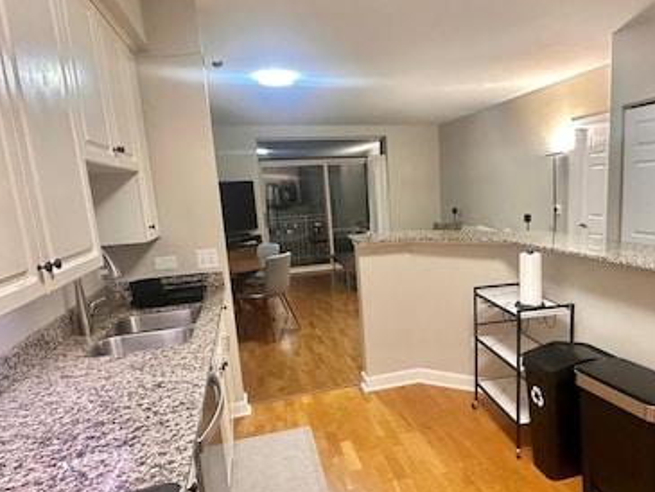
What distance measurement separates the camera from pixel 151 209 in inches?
110

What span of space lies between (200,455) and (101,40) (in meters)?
1.80

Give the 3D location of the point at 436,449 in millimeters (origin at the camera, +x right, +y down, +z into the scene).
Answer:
(614, 1126, 2462)

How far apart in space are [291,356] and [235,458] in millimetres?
1554

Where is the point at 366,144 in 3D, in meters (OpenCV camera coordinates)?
(0.75, -1.72, 8.16)

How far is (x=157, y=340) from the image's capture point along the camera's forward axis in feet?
7.23

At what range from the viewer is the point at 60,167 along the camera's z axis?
1518mm

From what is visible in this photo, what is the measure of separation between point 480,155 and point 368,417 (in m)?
4.68

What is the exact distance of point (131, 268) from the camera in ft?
9.74

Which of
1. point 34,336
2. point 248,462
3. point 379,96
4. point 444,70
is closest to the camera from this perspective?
point 34,336

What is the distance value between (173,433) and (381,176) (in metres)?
6.91

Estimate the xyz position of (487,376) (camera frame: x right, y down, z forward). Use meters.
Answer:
(1.08, 0.87, 2.96)

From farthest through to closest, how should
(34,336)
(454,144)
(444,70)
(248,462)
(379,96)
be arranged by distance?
(454,144)
(379,96)
(444,70)
(248,462)
(34,336)

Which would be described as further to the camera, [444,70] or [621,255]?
[444,70]

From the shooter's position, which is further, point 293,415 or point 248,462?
point 293,415

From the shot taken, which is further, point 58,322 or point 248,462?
point 248,462

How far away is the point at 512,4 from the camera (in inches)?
110

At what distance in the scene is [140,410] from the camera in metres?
1.33

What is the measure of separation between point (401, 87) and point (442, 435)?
364cm

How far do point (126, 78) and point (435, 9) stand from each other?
1800 millimetres

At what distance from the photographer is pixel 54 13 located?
1664mm

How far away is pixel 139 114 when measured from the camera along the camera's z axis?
280cm

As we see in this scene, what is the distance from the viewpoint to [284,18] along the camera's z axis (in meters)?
3.08
